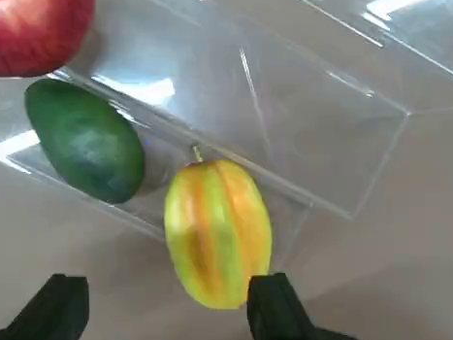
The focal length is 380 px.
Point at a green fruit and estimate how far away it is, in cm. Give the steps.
Position in the image: (91, 146)
Opposite edges: (31, 85), (136, 191)
Apparent size = sqrt((136 - 31)^2 + (191 - 85)^2) = 149 px
Real size: about 9.7 cm
Distance from the camera = focal length * real size / apparent size = 380 * 9.7 / 149 = 24.7 cm
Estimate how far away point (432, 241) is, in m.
0.352
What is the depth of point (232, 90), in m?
0.318
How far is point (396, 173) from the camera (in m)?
0.342
